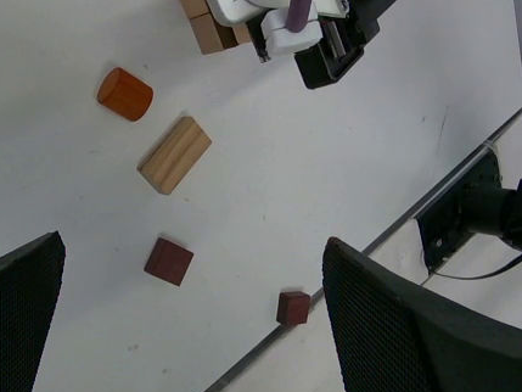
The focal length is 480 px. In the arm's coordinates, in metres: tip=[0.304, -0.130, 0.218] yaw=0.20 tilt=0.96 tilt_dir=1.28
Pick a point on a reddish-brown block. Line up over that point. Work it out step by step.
Reddish-brown block: at (168, 262)
Where the gripper would land: (28, 191)
Error right in the image ~ 0.105 m
Error up in the image ~ -0.060 m
Image right, in the arm's axes = (cos(yaw), sin(yaw)) = (cos(0.20), sin(0.20)) = (0.980, 0.199)
Image up, in the arm's axes = (-sin(yaw), cos(yaw)) = (-0.199, 0.980)
Move = error right * image right + error up * image up = 0.105 * (0.980, 0.199) + (-0.060) * (-0.199, 0.980) = (0.115, -0.038) m
New position = tip + move = (0.304, -0.130) + (0.115, -0.038) = (0.419, -0.168) m
Distance to move = sqrt(0.115**2 + (-0.038)**2) = 0.121 m
Lined up before the move (within 0.02 m)? 0.121 >= 0.02, so no
